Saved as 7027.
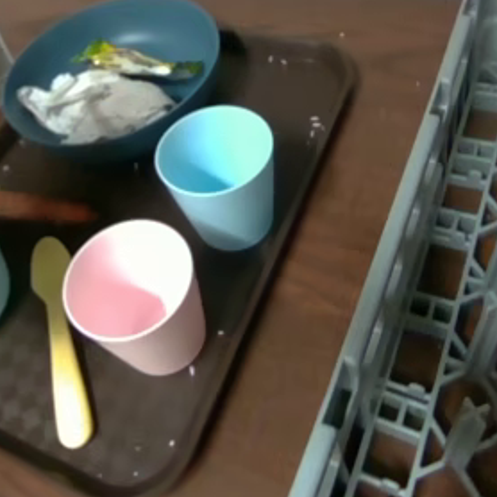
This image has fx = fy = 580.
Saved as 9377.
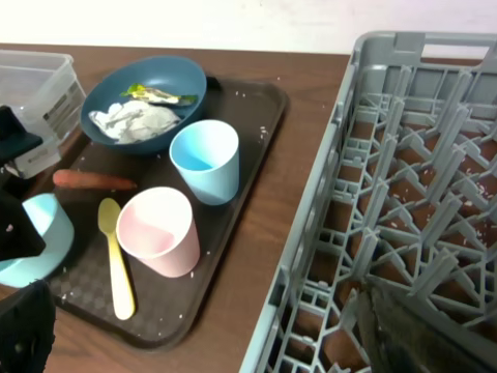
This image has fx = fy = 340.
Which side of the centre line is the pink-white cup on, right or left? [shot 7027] left
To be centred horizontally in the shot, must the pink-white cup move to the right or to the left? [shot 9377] right
